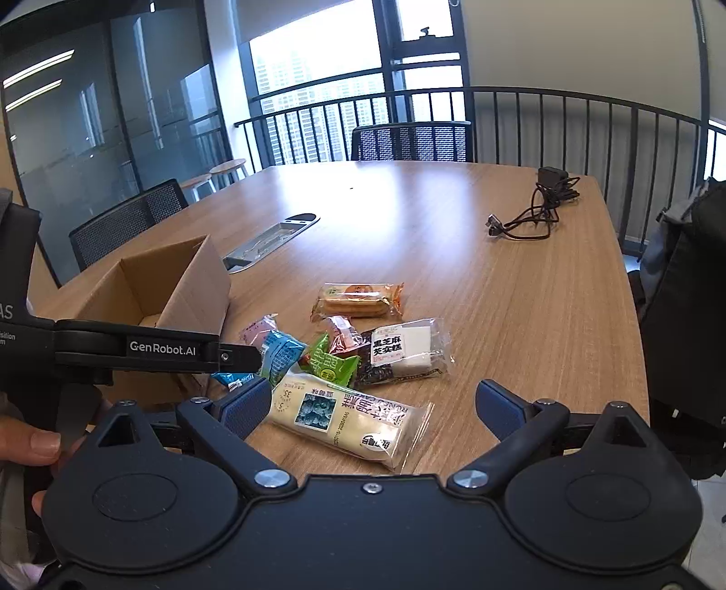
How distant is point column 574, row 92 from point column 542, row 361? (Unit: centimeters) 153.9 cm
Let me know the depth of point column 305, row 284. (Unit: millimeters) 456 mm
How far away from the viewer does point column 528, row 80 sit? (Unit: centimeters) 127.9 cm
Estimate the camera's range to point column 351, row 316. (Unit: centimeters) 37.4 cm
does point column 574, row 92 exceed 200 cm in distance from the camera no
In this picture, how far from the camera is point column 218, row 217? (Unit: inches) 31.7 in
